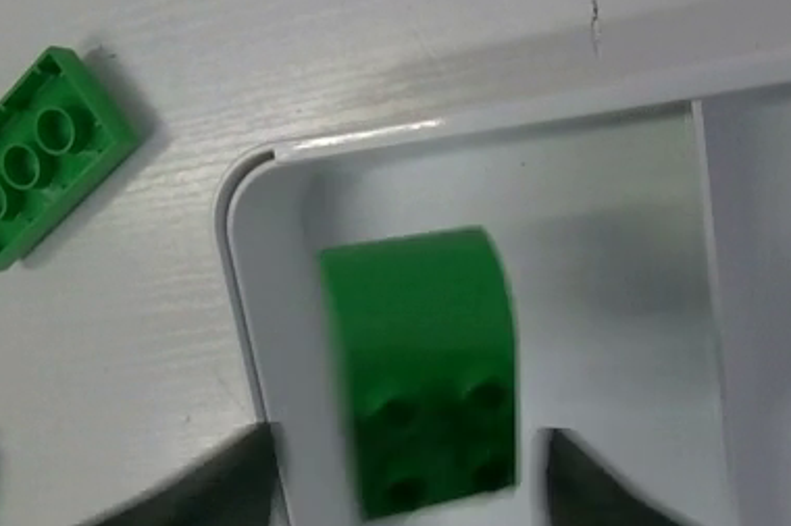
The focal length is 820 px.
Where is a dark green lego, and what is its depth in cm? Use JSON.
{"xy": [421, 371], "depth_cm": 13.4}
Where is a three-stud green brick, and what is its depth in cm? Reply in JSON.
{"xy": [32, 156], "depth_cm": 23.2}
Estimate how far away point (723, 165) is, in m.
0.18
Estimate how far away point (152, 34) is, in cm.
21.8
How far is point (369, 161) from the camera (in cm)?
20.6
